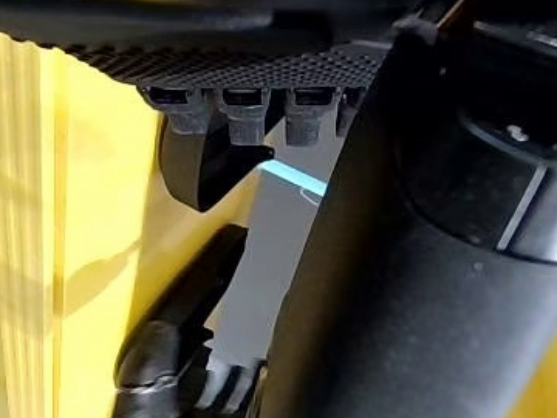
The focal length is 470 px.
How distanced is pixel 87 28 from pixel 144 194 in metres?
0.378

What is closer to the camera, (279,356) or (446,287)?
(446,287)

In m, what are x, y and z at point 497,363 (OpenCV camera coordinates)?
(0.035, 0.025, 0.077)

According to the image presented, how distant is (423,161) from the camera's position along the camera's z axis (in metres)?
0.065

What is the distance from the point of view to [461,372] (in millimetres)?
79

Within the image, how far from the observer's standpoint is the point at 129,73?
3.55 inches

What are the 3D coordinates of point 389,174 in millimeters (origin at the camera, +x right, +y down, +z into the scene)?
(17, -5, 69)

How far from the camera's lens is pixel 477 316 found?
7.4 cm

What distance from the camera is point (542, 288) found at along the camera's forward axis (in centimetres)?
7.0

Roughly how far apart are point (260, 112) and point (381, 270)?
58 millimetres

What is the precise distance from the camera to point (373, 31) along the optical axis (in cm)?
6.4

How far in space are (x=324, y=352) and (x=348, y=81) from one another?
5.4 centimetres

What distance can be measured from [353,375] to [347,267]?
0.021m

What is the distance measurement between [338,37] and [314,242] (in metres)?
0.039

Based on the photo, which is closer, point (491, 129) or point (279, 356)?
point (491, 129)

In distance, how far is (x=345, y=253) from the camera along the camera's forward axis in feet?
0.262

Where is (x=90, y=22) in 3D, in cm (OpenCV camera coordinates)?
(-2.8, -2.8, 6.8)

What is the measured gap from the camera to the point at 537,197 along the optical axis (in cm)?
6.2

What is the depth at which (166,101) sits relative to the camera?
0.110 meters

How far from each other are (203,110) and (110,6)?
2.07 inches
